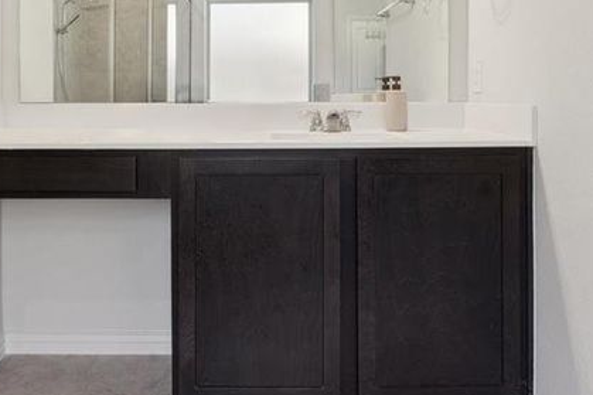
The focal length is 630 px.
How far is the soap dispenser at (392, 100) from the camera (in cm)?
224.6
